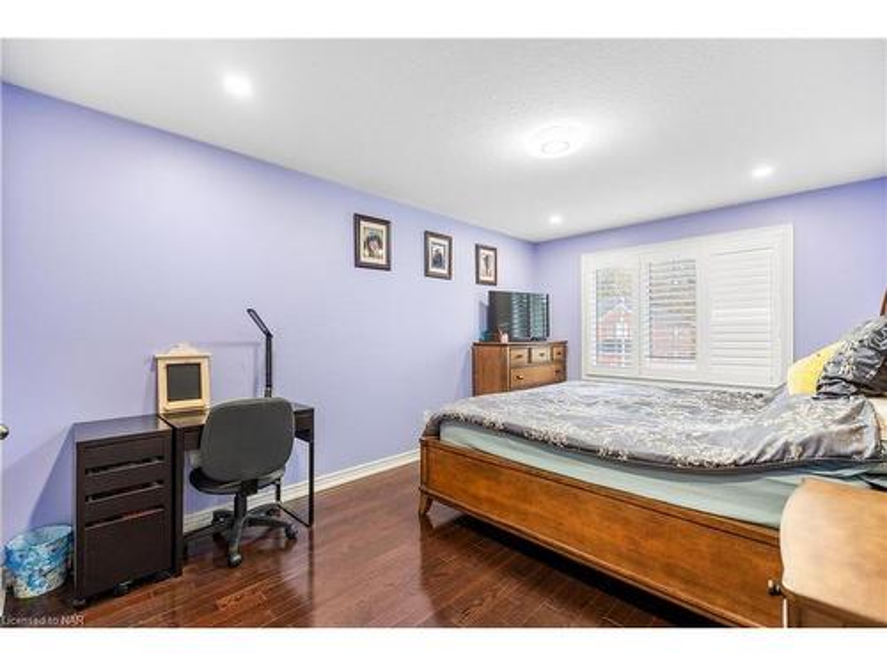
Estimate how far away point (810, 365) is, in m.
1.999
